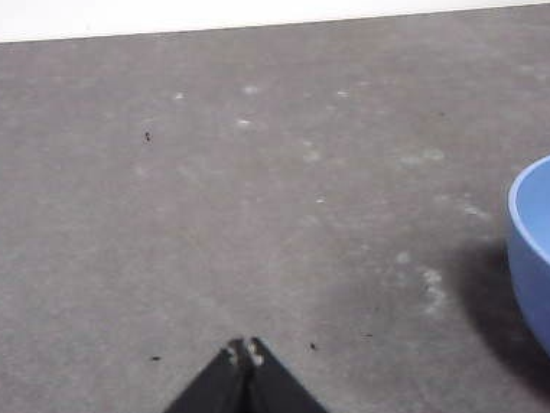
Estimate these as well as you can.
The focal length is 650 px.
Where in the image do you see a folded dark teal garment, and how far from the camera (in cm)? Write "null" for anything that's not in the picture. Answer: null
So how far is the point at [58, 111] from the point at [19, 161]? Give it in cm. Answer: 9.5
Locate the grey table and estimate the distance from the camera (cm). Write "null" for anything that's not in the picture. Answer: [33, 212], 41.8 centimeters
